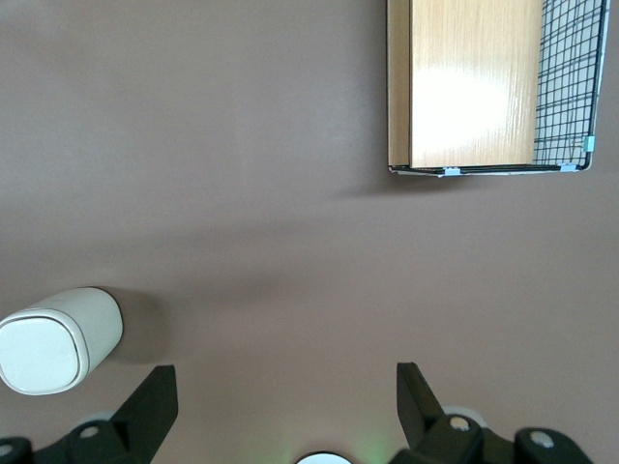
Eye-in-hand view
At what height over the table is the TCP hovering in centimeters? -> Around 49.1 centimetres
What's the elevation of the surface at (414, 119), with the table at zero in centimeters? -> Around 15.8 centimetres
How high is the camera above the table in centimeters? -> Around 63.4 centimetres
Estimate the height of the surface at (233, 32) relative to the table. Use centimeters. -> Around 0.0 centimetres
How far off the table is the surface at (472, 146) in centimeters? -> Around 15.3 centimetres
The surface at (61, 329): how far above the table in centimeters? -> Around 13.5 centimetres
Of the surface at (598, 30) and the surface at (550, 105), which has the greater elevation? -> The surface at (598, 30)
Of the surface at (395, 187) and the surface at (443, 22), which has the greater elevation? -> The surface at (443, 22)
